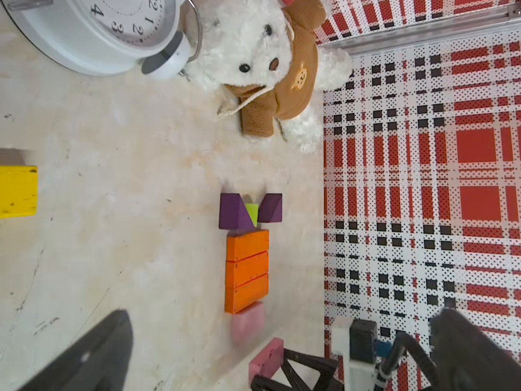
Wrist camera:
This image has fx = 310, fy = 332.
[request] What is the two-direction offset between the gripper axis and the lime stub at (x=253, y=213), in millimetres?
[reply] 37 left, 176 down
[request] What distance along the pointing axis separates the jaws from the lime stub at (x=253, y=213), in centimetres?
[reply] 28.3
